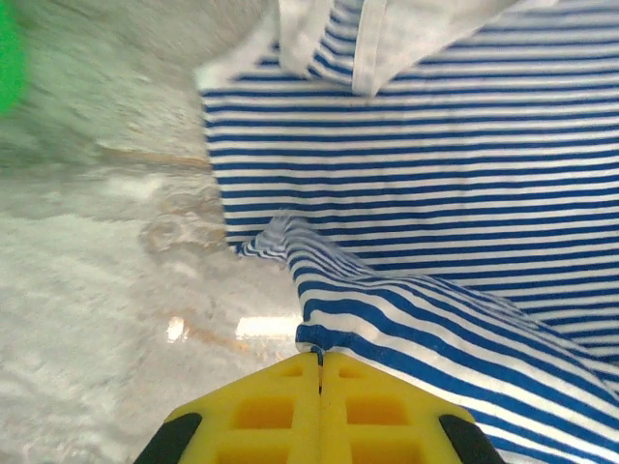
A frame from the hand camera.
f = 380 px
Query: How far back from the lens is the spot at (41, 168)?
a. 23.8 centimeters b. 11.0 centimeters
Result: a
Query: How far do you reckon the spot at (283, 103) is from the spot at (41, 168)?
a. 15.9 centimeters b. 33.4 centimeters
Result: a
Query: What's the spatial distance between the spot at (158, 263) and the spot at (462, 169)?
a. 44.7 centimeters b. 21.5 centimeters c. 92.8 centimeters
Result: b
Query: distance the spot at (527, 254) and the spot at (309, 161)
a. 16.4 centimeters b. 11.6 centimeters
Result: a
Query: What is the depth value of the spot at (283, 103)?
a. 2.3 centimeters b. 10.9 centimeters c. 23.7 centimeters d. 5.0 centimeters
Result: c
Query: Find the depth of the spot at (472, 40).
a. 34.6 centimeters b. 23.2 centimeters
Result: b
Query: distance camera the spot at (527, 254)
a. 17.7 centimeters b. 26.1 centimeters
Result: b
